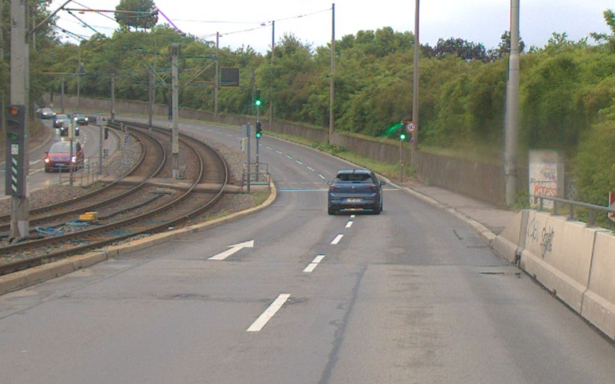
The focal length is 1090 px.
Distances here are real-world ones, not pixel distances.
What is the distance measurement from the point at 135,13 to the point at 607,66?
20.1 m

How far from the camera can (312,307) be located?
12152 millimetres

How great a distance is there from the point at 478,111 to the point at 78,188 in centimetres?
1870

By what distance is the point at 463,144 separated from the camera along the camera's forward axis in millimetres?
59291

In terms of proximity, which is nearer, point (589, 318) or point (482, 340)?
point (482, 340)

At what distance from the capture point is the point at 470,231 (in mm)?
26588

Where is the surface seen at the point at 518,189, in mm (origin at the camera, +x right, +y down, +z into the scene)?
(7340, -62, 37367)

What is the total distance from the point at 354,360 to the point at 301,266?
840cm

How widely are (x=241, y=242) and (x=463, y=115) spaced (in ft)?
116

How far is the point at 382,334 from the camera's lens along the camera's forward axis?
33.6 feet

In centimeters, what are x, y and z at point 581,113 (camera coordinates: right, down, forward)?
(964, -264, 3755)

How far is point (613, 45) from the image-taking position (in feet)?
136

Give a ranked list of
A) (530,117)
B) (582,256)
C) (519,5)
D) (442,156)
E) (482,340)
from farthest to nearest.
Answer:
1. (442,156)
2. (530,117)
3. (519,5)
4. (582,256)
5. (482,340)

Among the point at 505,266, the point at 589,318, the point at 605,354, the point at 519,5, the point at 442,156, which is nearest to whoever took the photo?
the point at 605,354

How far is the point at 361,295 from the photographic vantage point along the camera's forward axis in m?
13.3

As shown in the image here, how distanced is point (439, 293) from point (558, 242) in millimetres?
2084

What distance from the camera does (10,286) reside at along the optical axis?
45.2 ft

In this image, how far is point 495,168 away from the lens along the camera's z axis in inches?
1633

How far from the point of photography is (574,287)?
12.6m

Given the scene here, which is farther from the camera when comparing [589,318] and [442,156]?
[442,156]

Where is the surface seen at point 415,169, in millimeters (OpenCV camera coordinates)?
(6389, -1290, 64320)

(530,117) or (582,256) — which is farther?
(530,117)

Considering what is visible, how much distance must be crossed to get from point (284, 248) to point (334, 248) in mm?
936
